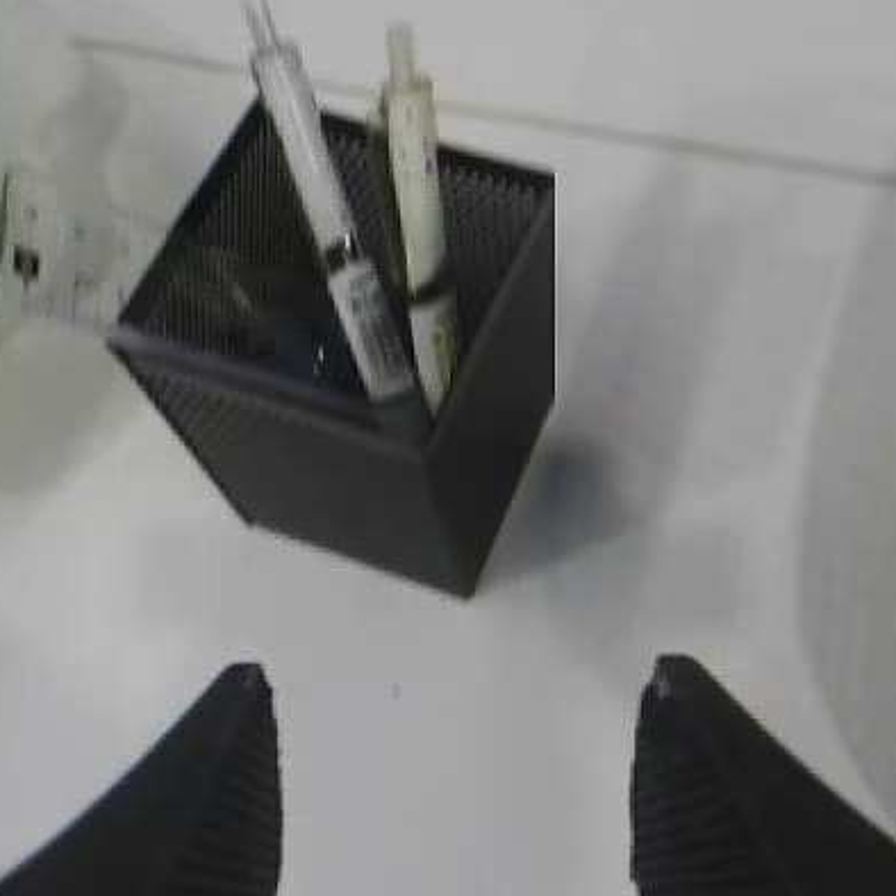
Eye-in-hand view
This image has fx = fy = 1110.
To get the tool pointing straight at the pen @ column 353, row 283, which way do I go and by how much (centimeters)? -> left by 1.8 centimetres / up by 0.9 centimetres
Can you confirm the holder @ column 299, row 455 lies to the right of the end effector? -> no
Project the fingertip-to-pen @ column 353, row 283 vector onto the approach axis: how long is it (centimeters)? -> 13.0 centimetres
